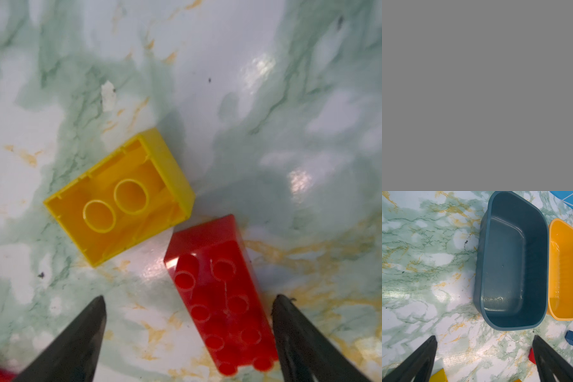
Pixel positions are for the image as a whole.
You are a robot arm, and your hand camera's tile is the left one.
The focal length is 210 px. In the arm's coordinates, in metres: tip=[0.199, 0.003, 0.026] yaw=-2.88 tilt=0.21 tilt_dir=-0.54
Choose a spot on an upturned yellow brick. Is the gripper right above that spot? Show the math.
Upturned yellow brick: pixel (120, 201)
Going straight down, the gripper lands at: (184, 308)
Gap right in the image ≈ -0.023 m
Gap up in the image ≈ 0.048 m
Image right, in the arm's axes = (cos(yaw), sin(yaw)) = (cos(-2.88), sin(-2.88)) = (-0.966, -0.259)
Image up, in the arm's axes = (-sin(yaw), cos(yaw)) = (0.259, -0.966)
Move = gap right × image right + gap up × image up = -0.023 × (-0.966, -0.259) + 0.048 × (0.259, -0.966) = (0.035, -0.040) m
Target = tip + move = (0.199, 0.003) + (0.035, -0.040) = (0.234, -0.037) m
Length of the move = √(0.035² + (-0.040)²) = 0.053 m
Lined up (within 0.02 m)? 0.053 ≥ 0.02, so no
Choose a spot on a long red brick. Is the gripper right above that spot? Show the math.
Long red brick: pixel (223, 298)
Going straight down, the gripper lands at: (184, 308)
Gap right in the image ≈ 0.016 m
Gap up in the image ≈ 0.010 m
Image right, in the arm's axes = (cos(yaw), sin(yaw)) = (cos(-2.88), sin(-2.88)) = (-0.966, -0.259)
Image up, in the arm's axes = (-sin(yaw), cos(yaw)) = (0.259, -0.966)
Move = gap right × image right + gap up × image up = 0.016 × (-0.966, -0.259) + 0.010 × (0.259, -0.966) = (-0.013, -0.014) m
Target = tip + move = (0.199, 0.003) + (-0.013, -0.014) = (0.186, -0.011) m
Length of the move = √((-0.013)² + (-0.014)²) = 0.019 m
Lined up (within 0.02 m)? 0.019 < 0.02, so yes
